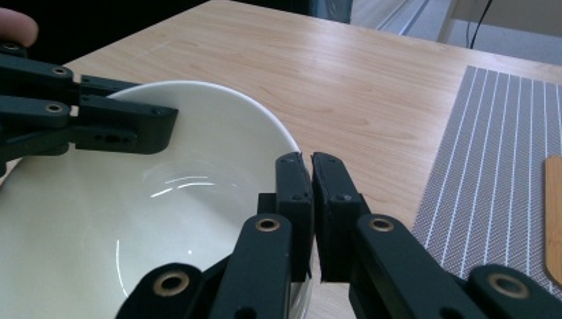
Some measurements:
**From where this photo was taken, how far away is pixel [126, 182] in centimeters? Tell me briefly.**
14.4 centimeters from the camera.

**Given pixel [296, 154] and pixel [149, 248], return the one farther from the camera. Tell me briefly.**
Pixel [149, 248] is farther.

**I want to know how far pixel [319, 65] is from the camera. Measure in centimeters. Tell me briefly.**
Estimated at 41.1 centimeters.

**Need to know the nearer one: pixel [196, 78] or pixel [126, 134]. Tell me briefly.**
Pixel [126, 134].

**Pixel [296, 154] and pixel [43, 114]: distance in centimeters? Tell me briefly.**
It comes to 9.3 centimeters.

